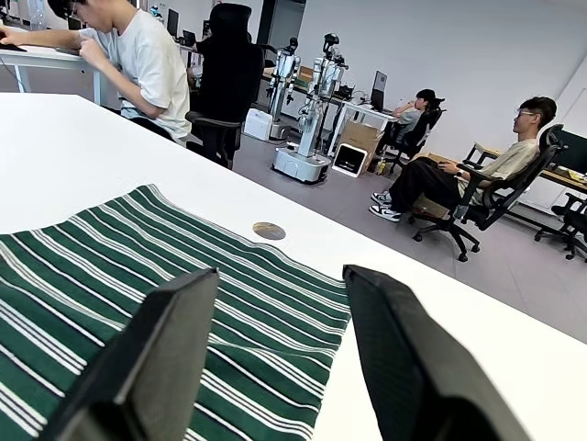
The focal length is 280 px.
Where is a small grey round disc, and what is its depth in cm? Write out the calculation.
Pixel: (270, 231)
Endpoints: (253, 226), (285, 236)
Apparent size = √((285 − 253)² + (236 − 226)²) = 34 px
Real size ≈ 4.8 cm
Distance = focal length × real size ÷ apparent size = 280 × 4.8 ÷ 34 = 39.5 cm
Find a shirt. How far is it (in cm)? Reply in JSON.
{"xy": [145, 52], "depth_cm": 106.6}
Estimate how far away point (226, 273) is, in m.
0.302
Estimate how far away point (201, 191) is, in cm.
43.6
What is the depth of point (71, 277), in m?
0.244
